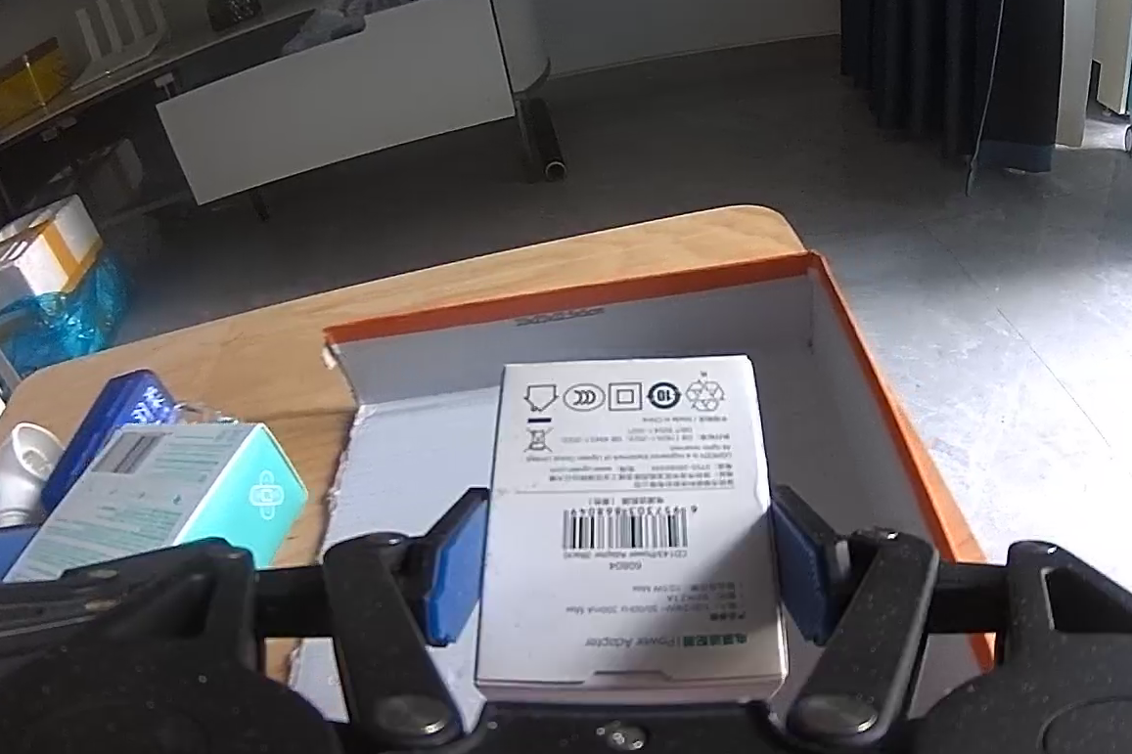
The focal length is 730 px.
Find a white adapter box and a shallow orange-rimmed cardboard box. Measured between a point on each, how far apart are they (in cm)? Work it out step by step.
White adapter box: pixel (628, 550), depth ~ 12.0 cm
Shallow orange-rimmed cardboard box: pixel (422, 374), depth ~ 32.8 cm
Difference across the image ~ 9.7 cm
Depth difference = 32.8 - 12.0 = 20.8 cm
Total distance = sqrt(difference across the image**2 + depth difference**2) = sqrt(9.7**2 + 20.8**2) = 23.0 cm
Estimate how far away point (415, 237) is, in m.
1.264
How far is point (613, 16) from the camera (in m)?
1.490
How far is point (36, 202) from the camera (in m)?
1.130
